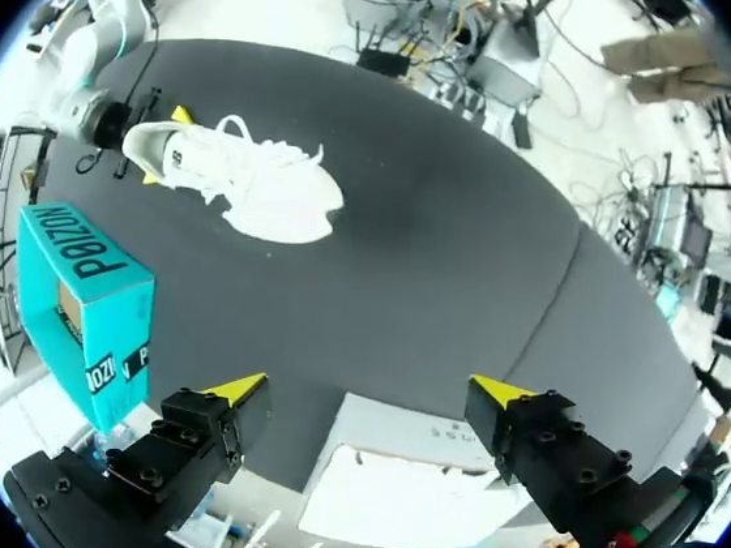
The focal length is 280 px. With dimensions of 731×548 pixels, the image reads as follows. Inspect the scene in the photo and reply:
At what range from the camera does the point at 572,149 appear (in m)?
0.96

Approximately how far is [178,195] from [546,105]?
145.8 centimetres

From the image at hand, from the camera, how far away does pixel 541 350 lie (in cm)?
35.0

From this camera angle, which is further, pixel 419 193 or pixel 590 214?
pixel 590 214

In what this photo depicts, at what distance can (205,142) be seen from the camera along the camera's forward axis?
0.22 m

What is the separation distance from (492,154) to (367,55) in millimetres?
888

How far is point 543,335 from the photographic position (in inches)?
13.61

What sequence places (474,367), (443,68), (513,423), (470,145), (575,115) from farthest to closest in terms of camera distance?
(575,115)
(443,68)
(474,367)
(470,145)
(513,423)

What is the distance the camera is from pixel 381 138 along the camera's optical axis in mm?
309

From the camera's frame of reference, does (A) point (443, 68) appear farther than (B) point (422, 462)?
Yes

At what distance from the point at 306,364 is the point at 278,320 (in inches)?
2.87

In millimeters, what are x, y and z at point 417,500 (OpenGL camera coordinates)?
(72, -323, -290)

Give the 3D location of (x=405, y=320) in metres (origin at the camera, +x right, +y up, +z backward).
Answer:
(0.051, -0.059, -0.346)

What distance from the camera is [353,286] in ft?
1.12

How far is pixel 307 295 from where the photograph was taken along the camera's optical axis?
1.132 ft

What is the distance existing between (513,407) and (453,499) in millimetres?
373

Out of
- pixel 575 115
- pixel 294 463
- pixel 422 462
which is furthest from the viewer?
pixel 575 115

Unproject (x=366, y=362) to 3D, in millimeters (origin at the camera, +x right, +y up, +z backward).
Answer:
(1, -119, -358)

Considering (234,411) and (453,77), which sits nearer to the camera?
(234,411)

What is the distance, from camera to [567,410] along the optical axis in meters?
0.06

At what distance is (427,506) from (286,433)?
10.07 inches

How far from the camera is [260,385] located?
10.3cm

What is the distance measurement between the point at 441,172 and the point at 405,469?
371 millimetres
